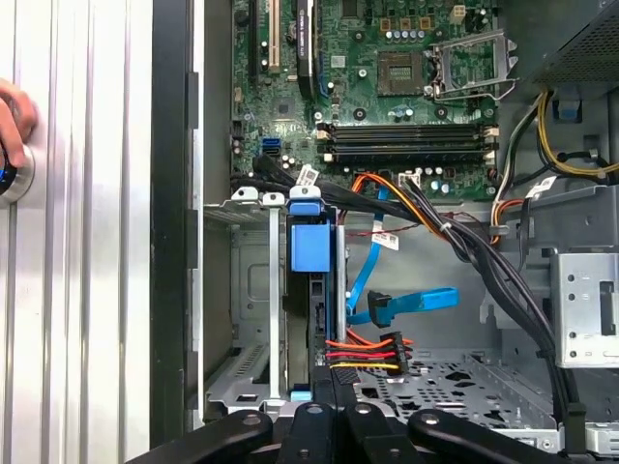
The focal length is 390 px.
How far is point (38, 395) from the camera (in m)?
0.38
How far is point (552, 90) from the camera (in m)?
0.33
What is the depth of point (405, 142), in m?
0.35
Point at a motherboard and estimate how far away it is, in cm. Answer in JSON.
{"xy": [387, 87], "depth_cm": 35.4}
